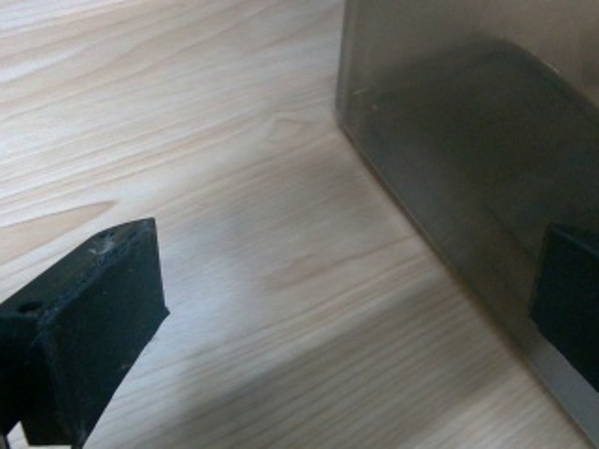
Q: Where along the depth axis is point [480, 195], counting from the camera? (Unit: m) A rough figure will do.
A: It's about 0.11 m away.
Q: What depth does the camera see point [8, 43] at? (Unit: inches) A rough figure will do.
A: Somewhere near 7 in.
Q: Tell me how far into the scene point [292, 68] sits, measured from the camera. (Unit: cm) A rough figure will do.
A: 19 cm.
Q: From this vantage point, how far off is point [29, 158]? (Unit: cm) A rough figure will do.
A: 15 cm or so.
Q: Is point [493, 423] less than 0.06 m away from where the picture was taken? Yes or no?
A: No.
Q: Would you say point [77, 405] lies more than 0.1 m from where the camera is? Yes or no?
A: No.
